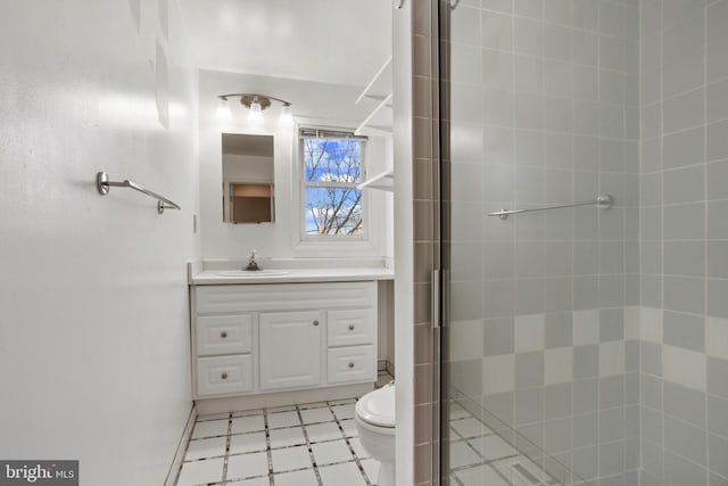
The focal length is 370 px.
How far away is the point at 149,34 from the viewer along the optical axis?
1.45 meters

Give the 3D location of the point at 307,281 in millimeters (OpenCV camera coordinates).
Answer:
(-378, 259, 2504)

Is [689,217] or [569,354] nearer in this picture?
[689,217]

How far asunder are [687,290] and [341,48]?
2534 mm

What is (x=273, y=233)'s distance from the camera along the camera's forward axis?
3.04 meters

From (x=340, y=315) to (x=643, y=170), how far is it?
217cm

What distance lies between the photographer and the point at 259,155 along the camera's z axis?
3025 mm

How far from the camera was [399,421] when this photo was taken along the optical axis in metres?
1.12

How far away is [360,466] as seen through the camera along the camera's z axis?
1854 mm

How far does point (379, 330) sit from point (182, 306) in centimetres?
162

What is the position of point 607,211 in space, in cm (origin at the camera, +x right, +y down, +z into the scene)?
(41, -5, 63)

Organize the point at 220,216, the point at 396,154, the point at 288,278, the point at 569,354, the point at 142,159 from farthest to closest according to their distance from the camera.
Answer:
1. the point at 220,216
2. the point at 288,278
3. the point at 142,159
4. the point at 396,154
5. the point at 569,354

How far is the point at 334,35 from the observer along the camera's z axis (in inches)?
94.3

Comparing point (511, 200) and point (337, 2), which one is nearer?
point (511, 200)

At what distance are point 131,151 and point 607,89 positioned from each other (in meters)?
1.29

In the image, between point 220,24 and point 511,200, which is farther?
point 220,24

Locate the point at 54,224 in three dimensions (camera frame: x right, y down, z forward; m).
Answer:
(-0.61, -0.04, 0.73)

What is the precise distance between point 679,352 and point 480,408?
495mm

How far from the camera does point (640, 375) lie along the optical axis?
0.59 metres

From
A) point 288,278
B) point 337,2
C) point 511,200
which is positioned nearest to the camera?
point 511,200

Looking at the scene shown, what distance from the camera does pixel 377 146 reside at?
3.26m

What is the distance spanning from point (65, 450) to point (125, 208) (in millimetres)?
664

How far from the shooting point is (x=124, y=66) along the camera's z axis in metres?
1.14
